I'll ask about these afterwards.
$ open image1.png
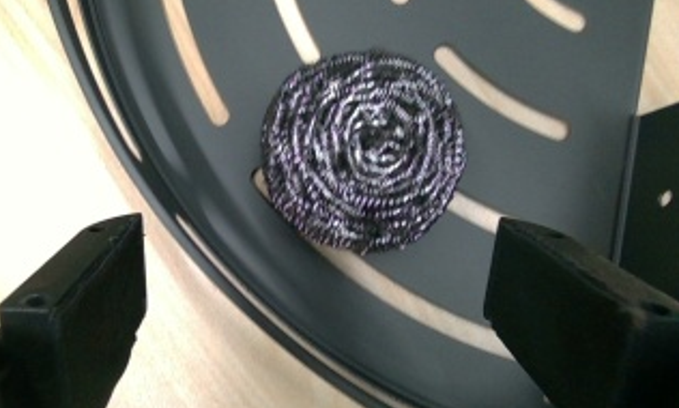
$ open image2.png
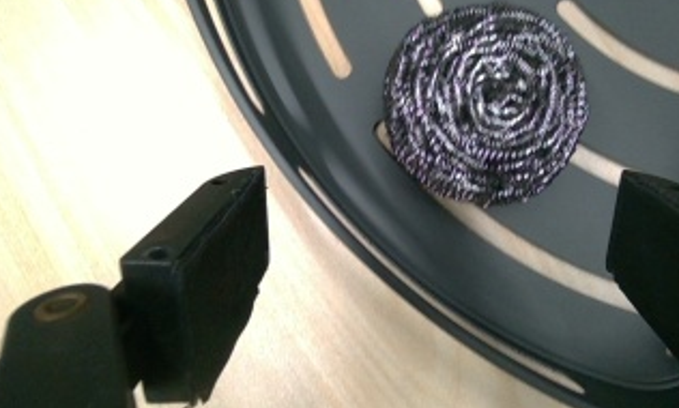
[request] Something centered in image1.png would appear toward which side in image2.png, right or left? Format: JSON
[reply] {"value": "right"}
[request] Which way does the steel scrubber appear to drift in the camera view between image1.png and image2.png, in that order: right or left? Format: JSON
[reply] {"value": "right"}
